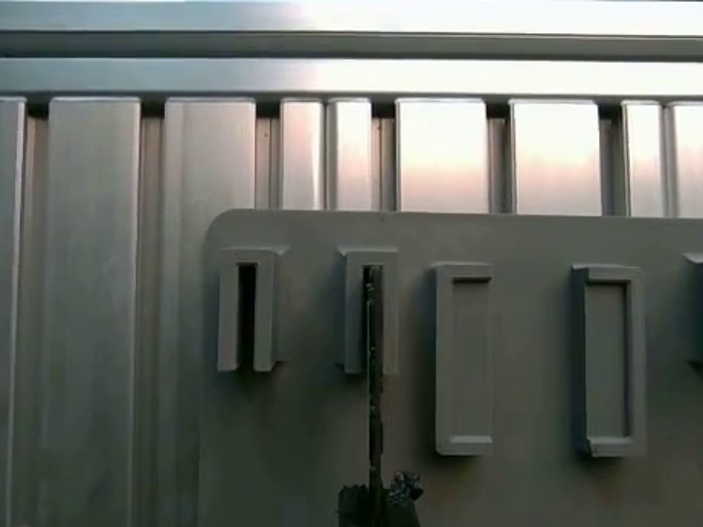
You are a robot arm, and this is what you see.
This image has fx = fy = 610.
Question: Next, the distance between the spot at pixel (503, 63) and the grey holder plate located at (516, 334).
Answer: 0.093 m.

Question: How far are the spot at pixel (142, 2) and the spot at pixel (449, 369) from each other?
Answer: 0.159 m.

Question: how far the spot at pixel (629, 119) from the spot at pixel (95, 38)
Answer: 0.186 m.

